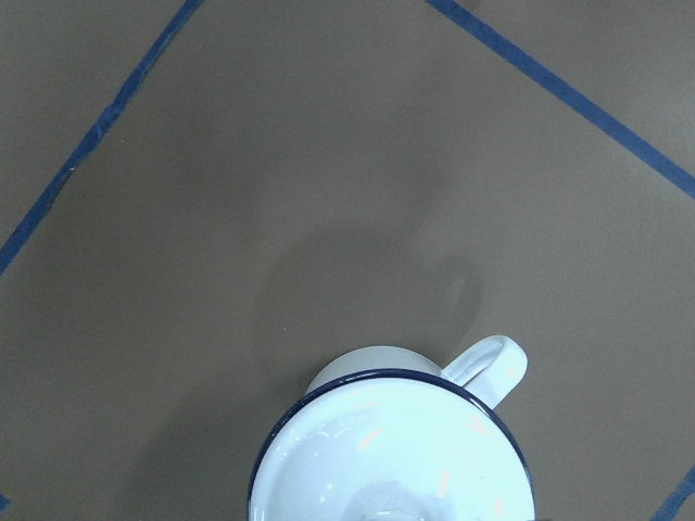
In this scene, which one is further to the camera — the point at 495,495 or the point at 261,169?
the point at 261,169

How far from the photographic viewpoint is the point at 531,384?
0.935ft

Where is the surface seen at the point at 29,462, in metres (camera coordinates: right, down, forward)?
(-0.188, 0.119, 0.297)

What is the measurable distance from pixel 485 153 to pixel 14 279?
0.938ft

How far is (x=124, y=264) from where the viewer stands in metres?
0.30

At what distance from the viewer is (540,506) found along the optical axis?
0.936 feet

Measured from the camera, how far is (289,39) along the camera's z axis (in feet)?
0.96

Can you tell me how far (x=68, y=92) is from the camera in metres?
0.30

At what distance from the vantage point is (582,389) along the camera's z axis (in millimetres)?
284

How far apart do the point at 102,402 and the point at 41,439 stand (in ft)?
0.14

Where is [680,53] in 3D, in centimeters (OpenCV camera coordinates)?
(18.8, -11.8, 28.3)

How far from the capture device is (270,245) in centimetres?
29.2

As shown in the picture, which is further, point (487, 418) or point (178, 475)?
point (178, 475)

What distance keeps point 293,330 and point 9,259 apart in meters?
0.17

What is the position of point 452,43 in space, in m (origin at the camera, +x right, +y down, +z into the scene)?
(0.060, -0.125, 0.288)

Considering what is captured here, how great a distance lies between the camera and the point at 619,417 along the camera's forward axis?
28.3 cm

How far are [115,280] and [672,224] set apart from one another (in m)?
0.32

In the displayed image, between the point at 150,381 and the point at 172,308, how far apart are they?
45 millimetres

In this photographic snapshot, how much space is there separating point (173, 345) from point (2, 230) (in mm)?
123

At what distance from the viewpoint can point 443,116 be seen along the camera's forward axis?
28.8 cm
